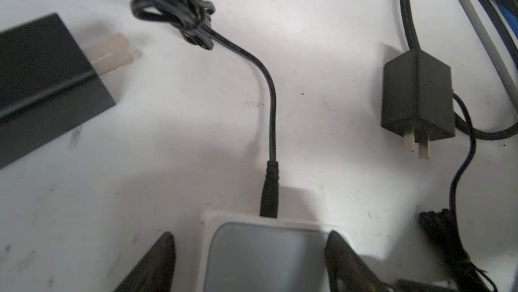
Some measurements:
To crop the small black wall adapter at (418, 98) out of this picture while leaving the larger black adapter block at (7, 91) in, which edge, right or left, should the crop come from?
right
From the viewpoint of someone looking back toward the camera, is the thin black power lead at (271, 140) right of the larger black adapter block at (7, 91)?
no
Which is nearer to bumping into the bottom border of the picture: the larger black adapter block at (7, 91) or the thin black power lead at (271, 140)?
the thin black power lead
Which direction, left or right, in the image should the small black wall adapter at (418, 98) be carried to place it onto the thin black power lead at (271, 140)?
left
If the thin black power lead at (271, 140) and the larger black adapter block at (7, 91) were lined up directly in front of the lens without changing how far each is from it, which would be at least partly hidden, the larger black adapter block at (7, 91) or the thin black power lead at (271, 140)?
the thin black power lead
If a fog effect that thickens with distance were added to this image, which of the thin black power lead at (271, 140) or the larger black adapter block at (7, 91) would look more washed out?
the thin black power lead
